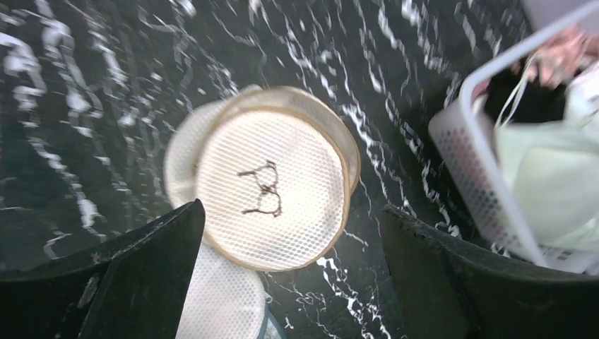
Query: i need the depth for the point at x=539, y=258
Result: 33.2 centimeters
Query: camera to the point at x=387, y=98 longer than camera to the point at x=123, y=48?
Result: Yep
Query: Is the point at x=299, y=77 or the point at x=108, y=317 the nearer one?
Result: The point at x=108, y=317
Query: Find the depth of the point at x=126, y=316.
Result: 8.3 centimeters
